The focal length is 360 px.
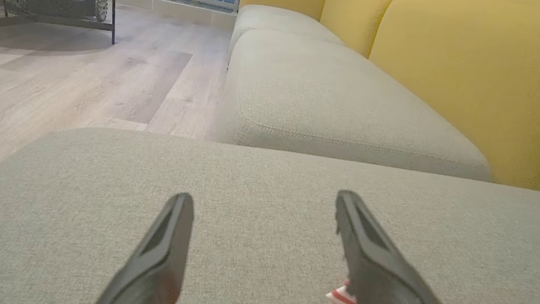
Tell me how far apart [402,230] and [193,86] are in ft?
4.901

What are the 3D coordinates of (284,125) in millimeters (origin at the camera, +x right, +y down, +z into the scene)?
(27, -49, 681)

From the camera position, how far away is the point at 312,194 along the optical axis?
1.296 ft

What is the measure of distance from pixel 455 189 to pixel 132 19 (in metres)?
2.873

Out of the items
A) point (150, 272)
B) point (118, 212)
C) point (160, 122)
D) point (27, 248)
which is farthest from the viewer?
point (160, 122)

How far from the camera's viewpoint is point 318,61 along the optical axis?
1097mm

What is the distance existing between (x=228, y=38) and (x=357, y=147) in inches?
92.60

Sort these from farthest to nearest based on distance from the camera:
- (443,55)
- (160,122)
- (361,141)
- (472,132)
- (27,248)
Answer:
(160,122), (443,55), (472,132), (361,141), (27,248)

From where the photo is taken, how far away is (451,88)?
998mm

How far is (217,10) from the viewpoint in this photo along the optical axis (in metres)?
3.267

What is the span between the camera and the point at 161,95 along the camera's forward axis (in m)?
1.558

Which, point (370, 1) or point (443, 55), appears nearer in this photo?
point (443, 55)

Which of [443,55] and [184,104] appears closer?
[443,55]

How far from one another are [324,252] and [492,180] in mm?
596

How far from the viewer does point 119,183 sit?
0.356 meters

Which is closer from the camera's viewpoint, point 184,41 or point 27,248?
point 27,248

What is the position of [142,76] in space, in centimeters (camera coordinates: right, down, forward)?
(-61.1, -36.0, 171.1)

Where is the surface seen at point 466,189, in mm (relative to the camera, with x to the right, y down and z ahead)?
(260, 50, 487)

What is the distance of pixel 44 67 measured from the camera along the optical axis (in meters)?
1.552

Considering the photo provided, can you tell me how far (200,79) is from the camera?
1.841 m

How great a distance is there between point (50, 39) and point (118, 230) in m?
2.051

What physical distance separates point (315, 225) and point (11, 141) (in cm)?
106.0

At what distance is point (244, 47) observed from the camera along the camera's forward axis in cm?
123.1
